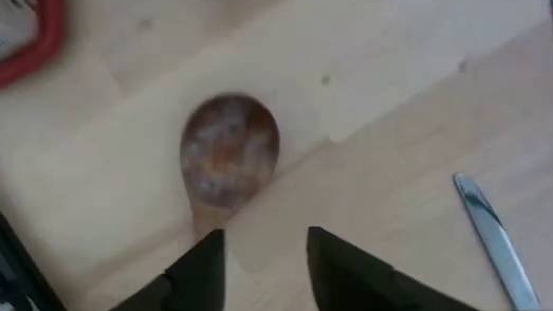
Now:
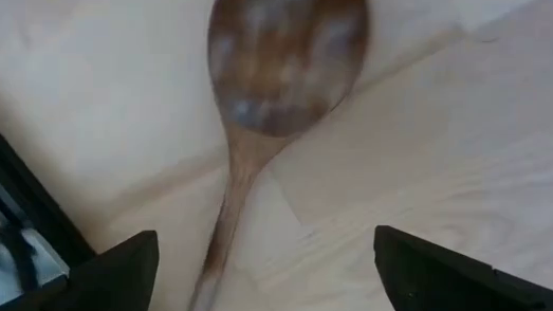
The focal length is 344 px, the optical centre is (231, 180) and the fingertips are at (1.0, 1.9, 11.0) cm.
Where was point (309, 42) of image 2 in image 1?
[245, 147]
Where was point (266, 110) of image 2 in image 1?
[219, 189]
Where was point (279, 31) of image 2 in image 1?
[226, 141]
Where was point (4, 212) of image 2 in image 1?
out of view
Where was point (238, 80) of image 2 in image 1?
[200, 171]
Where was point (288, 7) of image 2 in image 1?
[231, 128]
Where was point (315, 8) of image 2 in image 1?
[246, 128]
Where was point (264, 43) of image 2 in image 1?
[217, 148]
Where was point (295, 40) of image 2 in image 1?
[236, 146]
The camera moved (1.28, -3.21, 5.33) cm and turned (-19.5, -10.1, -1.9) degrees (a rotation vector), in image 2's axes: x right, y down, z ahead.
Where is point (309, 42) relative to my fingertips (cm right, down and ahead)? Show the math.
In image 1: (245, 147)
Lens distortion: small
Without the rotation = (245, 147) rotated by (19.5, 10.1, 1.9) degrees = (315, 19)
Shift in y = 19 - 42 = -23 px
Pixels from centre = 19 - 180 = -161 px
Depth = (focal length * move down - pixels from centre * move ahead) / shift = (344 * (-3.21) - (-161) * 5.33) / (-23) = (-1104.24 - (-858.13)) / (-23) = -246.11 / (-23) = 10.7 cm
Right of the camera = (x - centre x) * depth / focal length = (309 - 231) * 10.7 / 344 = 2.4 cm
Down from the camera = (y - centre y) * depth / focal length = (42 - 180) * 10.7 / 344 = -4.3 cm
Offset = (right, down, depth) - fingertips = (2.4, -4.3, 10.7) - (1.0, 1.9, 11.0) = (1.4, -6.2, -0.3) cm
Is that point where the fingertips would close? no
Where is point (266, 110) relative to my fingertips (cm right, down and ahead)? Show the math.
In image 1: (219, 189)
Lens distortion: small
Without the rotation = (219, 189) rotated by (19.5, 10.1, 1.9) degrees = (283, 68)
Shift in y = 68 - 110 = -42 px
Pixels from centre = 68 - 180 = -112 px
Depth = (focal length * move down - pixels from centre * move ahead) / shift = (344 * (-3.21) - (-112) * 5.33) / (-42) = (-1104.24 - (-596.96)) / (-42) = -507.28 / (-42) = 12.1 cm
Right of the camera = (x - centre x) * depth / focal length = (266 - 231) * 12.1 / 344 = 1.2 cm
Down from the camera = (y - centre y) * depth / focal length = (110 - 180) * 12.1 / 344 = -2.5 cm
Offset = (right, down, depth) - fingertips = (1.2, -2.5, 12.1) - (1.0, 1.9, 11.0) = (0.2, -4.4, 1.1) cm
Is that point where the fingertips would close? no
